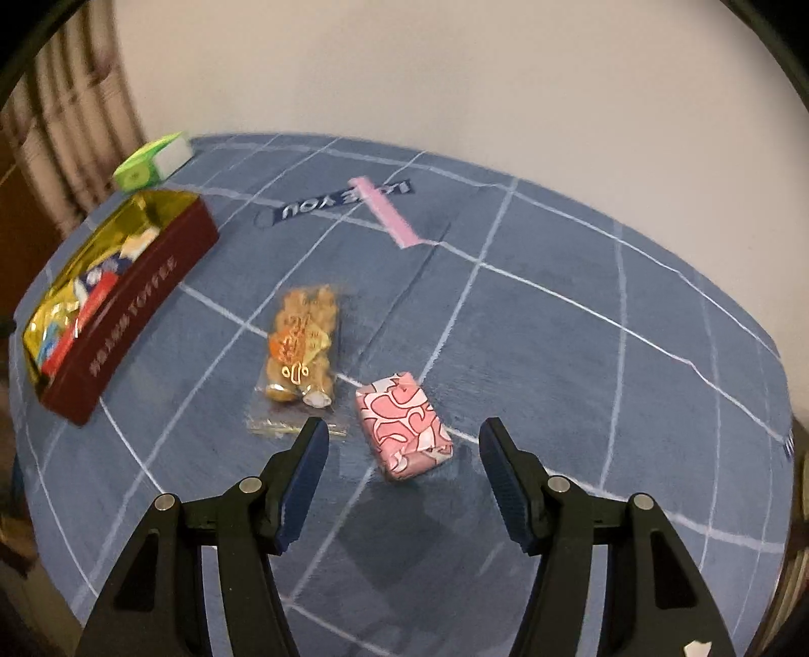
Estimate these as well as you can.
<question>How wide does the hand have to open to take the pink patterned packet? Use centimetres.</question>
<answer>3 cm</answer>
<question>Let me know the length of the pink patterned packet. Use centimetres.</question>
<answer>5 cm</answer>
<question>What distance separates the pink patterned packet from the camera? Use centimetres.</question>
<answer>14 cm</answer>
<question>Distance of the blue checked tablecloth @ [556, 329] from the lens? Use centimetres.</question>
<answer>19 cm</answer>
